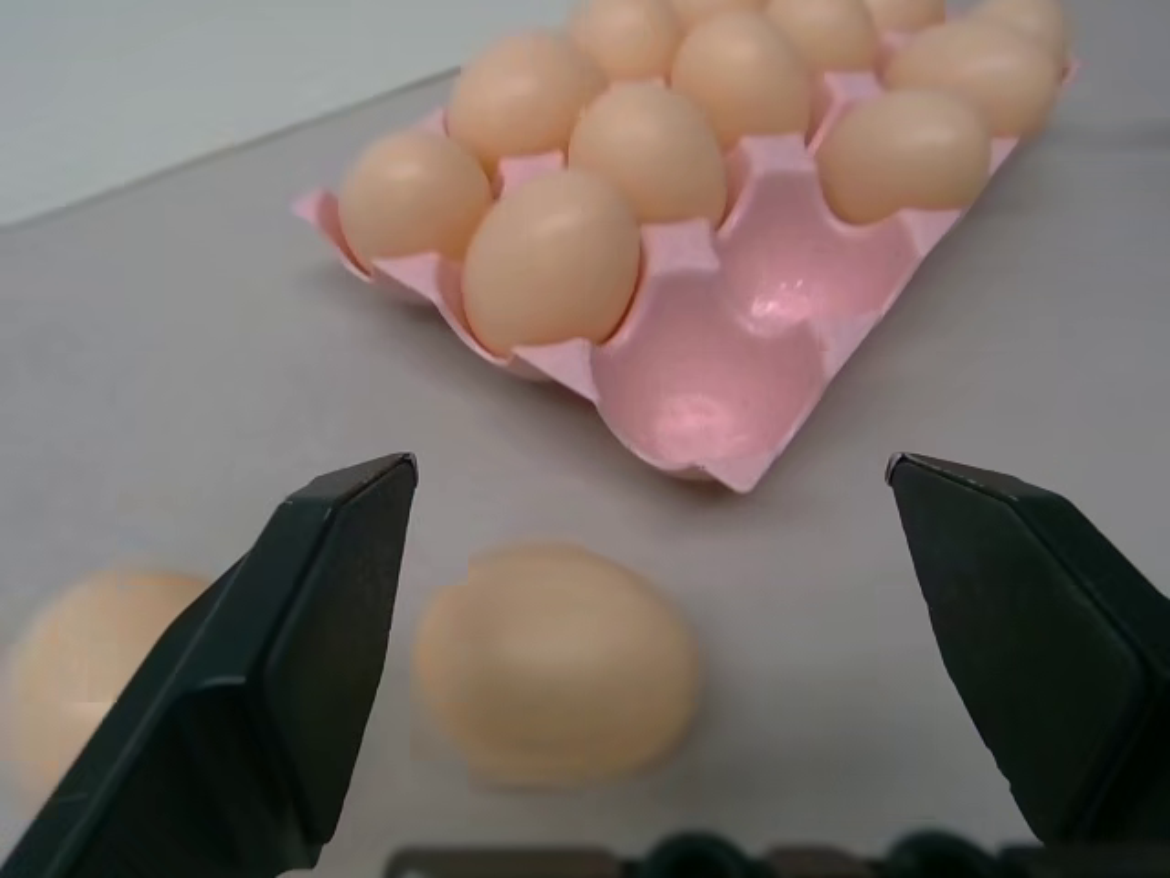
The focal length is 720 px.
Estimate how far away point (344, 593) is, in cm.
7.5
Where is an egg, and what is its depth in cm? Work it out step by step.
Location: (558, 672)
Edges: (414, 664), (701, 664)
Span in the image = 701 − 414 = 287 px
Real span ≈ 4.8 cm
Depth = focal length × real span / span in the image = 720 × 4.8 / 287 = 12.0 cm
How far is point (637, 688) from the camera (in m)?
0.113
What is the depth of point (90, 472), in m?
0.167
